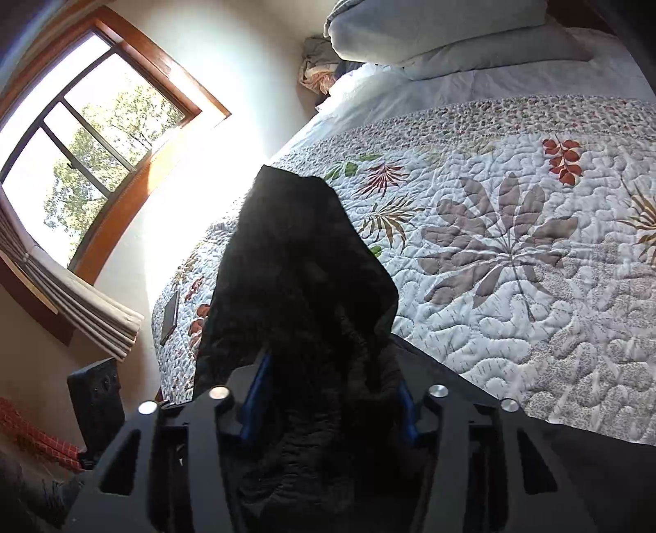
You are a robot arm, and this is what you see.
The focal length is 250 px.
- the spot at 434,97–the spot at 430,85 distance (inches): 5
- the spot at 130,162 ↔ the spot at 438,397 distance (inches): 64
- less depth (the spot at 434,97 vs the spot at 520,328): spot at 520,328
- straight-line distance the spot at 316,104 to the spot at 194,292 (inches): 71
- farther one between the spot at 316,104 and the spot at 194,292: spot at 316,104
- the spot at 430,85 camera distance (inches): 20
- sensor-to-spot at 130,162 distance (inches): 39
